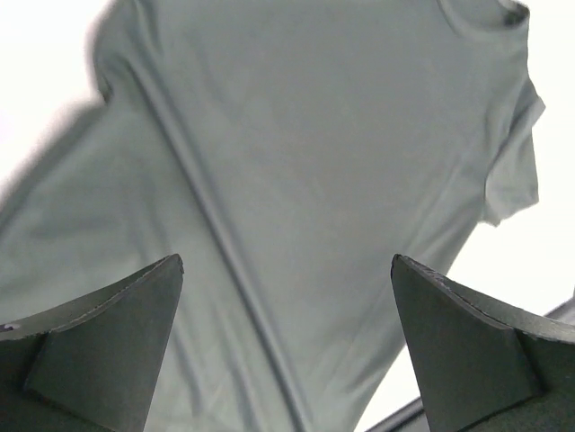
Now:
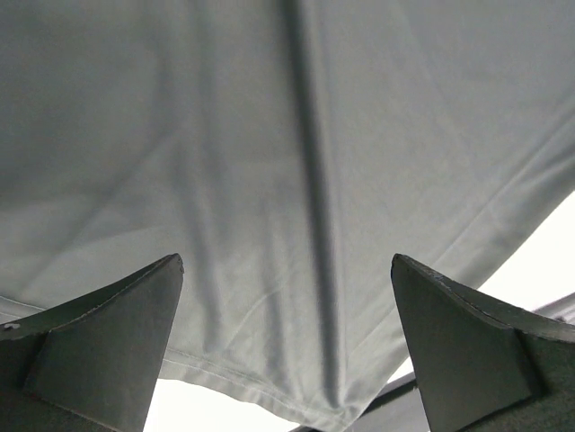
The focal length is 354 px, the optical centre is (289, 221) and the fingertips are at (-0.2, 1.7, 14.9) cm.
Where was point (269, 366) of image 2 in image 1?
[246, 425]
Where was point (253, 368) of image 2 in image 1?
[234, 427]
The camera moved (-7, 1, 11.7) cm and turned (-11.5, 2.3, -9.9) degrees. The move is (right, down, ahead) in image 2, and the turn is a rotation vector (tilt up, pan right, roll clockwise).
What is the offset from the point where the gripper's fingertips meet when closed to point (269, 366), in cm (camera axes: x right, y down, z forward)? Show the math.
In image 1: (246, 425)
Lens distortion: small
Without the rotation = (246, 425) rotated by (11.5, -2.3, 9.9) degrees = (210, 330)
Parallax in x = 210 − 269 = -59 px
Pixels from centre = 210 − 289 = -79 px
Depth = (focal length × move right − pixels from centre × move ahead) / parallax = (354 × (-7) − (-79) × 11.7) / (-59) = (-2478 − (-924.3)) / (-59) = -1553.7 / (-59) = 26.3 cm
Right of the camera = (x − centre x) × depth / focal length = (269 − 289) × 26.3 / 354 = -1.5 cm
Down from the camera = (y − centre y) × depth / focal length = (366 − 221) × 26.3 / 354 = 10.8 cm
From the fingertips = (right, down, depth) − fingertips = (-1.5, 10.8, 26.3) − (-0.2, 1.7, 14.9) = (-1.3, 9.1, 11.4) cm
Between the fingers? no
